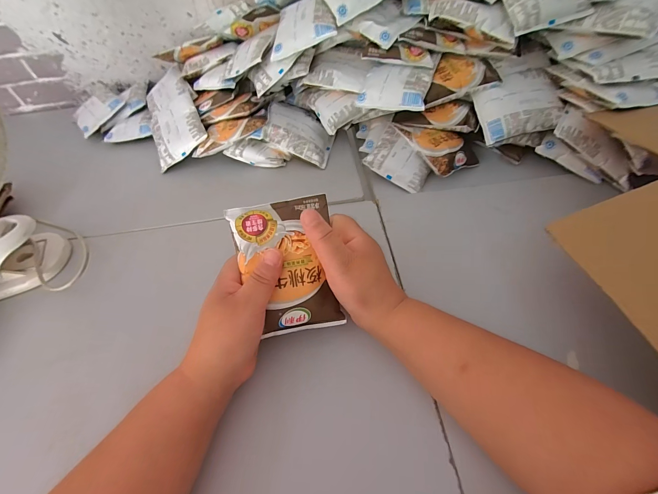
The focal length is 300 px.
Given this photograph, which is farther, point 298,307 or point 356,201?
point 356,201

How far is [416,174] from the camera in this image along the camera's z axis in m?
0.439

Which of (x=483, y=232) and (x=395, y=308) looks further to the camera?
(x=483, y=232)

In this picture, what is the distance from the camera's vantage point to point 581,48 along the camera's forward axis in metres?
0.384

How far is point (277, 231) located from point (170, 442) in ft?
0.610

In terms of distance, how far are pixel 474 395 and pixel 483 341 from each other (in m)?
0.043

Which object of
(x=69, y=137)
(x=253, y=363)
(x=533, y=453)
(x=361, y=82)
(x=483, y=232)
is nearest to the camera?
(x=533, y=453)

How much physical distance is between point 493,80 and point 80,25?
0.700 m

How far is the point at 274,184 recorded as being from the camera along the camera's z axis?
0.460m

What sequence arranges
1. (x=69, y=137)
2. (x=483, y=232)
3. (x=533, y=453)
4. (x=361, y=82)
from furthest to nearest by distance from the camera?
(x=69, y=137) → (x=361, y=82) → (x=483, y=232) → (x=533, y=453)

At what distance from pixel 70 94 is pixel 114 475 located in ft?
2.471

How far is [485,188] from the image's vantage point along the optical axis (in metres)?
0.433

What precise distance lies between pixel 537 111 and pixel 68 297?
2.103ft

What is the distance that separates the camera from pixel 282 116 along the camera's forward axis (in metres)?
0.467

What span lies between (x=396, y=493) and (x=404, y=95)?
440 mm

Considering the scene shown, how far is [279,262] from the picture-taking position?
27.6 cm

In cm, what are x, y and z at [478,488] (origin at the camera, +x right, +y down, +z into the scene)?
(12.0, 19.5, 24.2)

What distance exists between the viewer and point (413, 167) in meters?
0.439

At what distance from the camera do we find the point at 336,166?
46.9cm

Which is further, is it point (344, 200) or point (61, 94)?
point (61, 94)

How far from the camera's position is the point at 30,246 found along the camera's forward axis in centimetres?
39.7

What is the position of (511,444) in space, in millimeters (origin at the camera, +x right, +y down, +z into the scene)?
(129, 139, 212)

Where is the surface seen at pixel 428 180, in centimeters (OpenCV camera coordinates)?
(14.7, -9.9, 44.7)
